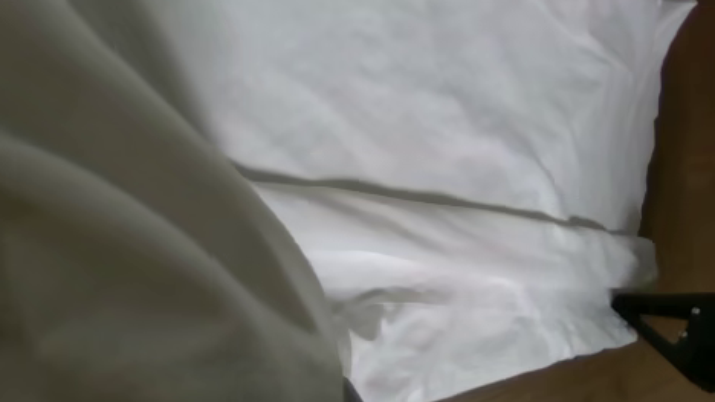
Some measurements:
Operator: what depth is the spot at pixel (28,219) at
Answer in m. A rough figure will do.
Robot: About 0.12 metres from the camera.
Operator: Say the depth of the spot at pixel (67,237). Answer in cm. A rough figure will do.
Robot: It's 12 centimetres away.
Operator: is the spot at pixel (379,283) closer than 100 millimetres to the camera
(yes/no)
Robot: no
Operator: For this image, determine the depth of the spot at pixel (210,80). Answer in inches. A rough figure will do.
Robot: Around 7 inches.
